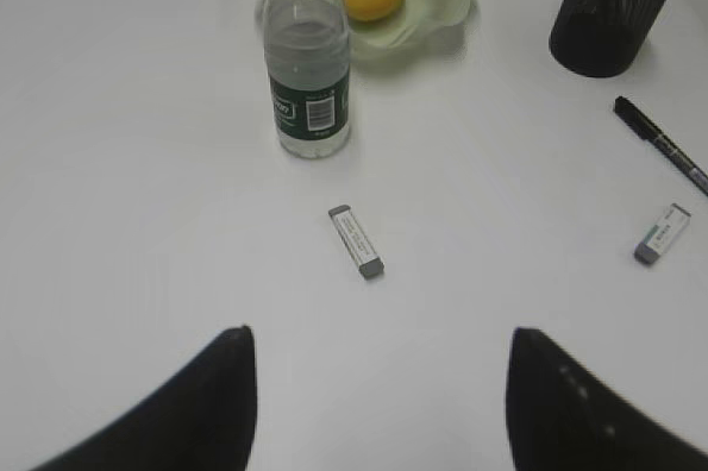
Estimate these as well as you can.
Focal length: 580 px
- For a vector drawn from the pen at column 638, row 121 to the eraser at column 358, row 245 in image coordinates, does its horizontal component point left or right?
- Left
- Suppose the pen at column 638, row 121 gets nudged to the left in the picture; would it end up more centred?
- Yes
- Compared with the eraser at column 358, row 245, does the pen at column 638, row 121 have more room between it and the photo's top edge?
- No
